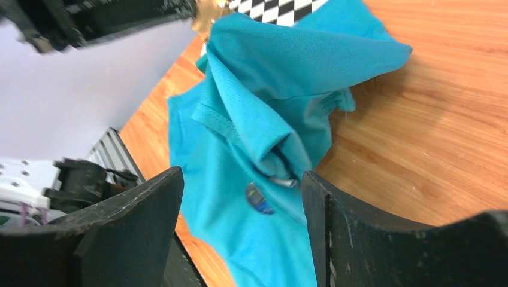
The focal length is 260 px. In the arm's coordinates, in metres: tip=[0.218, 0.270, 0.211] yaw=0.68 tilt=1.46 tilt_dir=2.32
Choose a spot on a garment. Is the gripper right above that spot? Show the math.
Garment: pixel (251, 134)
Going straight down, the gripper lands at: (337, 235)
Offset right in the picture ~ 0.004 m
Offset up in the picture ~ 0.027 m
Picture right, in the arm's axes = (cos(yaw), sin(yaw)) = (cos(0.68), sin(0.68)) = (0.778, 0.629)
Picture up, in the arm's axes = (-sin(yaw), cos(yaw)) = (-0.629, 0.778)
Move = offset right * picture right + offset up * picture up = 0.004 * (0.778, 0.629) + 0.027 * (-0.629, 0.778) = (-0.014, 0.024) m
Goal = tip + move = (0.218, 0.270) + (-0.014, 0.024) = (0.204, 0.294) m
Distance to move = sqrt((-0.014)**2 + 0.024**2) = 0.028 m
Lined up (within 0.02 m)? 0.028 >= 0.02, so no
